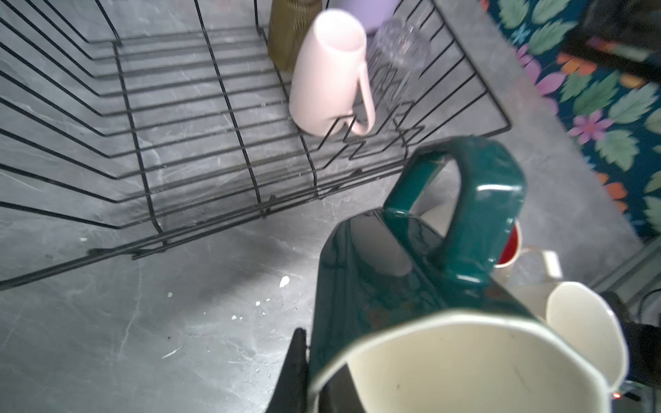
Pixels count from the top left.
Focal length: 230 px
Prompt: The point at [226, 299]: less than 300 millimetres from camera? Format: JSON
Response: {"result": true}

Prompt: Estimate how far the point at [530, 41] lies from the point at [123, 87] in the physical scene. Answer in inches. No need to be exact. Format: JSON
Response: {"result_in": 32}

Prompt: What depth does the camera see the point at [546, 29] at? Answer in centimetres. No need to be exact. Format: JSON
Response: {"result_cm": 50}

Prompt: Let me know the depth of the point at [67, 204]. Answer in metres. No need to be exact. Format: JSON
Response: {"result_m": 0.24}

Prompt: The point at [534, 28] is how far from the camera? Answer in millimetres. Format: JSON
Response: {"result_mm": 517}

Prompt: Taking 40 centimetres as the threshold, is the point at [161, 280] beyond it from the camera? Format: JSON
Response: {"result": false}

